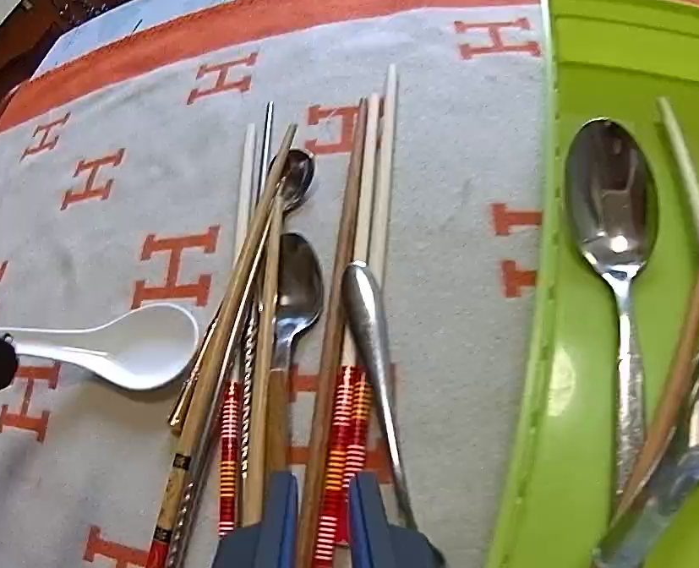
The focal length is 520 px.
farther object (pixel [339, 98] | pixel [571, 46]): Pixel [339, 98]
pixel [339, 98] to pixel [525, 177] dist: 4.5 inches
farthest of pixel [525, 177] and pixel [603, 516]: Pixel [525, 177]
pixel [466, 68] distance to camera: 10.3 inches
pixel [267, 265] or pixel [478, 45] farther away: Pixel [478, 45]
